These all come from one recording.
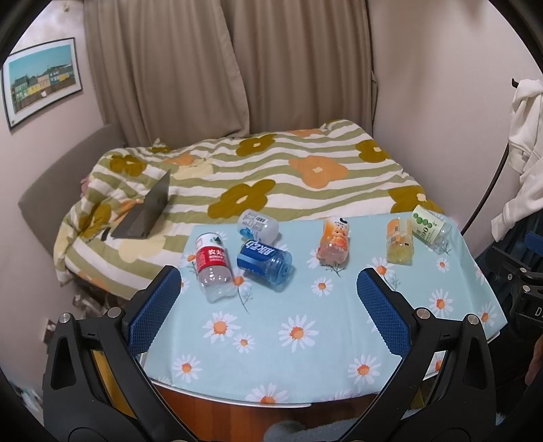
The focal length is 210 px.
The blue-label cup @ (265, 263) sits 14 inches from the camera.
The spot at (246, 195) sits 35 inches from the camera.
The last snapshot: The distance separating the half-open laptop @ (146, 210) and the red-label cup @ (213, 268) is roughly 21 inches.
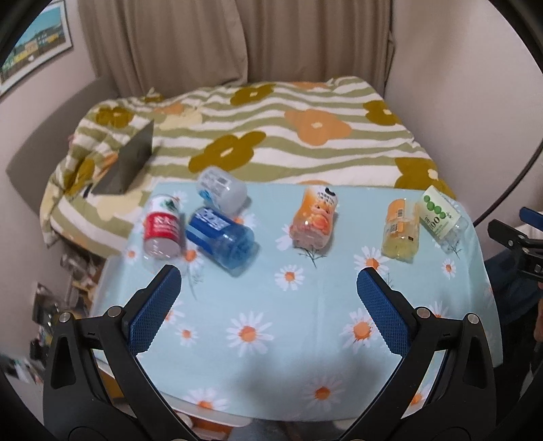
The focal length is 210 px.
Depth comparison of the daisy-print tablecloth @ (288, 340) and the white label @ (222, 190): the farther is the white label.
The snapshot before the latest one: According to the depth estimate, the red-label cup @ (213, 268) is 14 inches from the camera.
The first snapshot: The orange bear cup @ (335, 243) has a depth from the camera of 14 inches.
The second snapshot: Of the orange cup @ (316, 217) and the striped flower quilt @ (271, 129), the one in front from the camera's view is the orange cup.
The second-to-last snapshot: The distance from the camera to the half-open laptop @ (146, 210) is 28 inches.
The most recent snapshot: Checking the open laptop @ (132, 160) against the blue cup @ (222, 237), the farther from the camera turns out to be the open laptop.
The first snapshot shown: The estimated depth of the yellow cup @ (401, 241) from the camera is 13 inches.
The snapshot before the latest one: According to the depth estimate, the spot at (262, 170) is 39 inches from the camera.
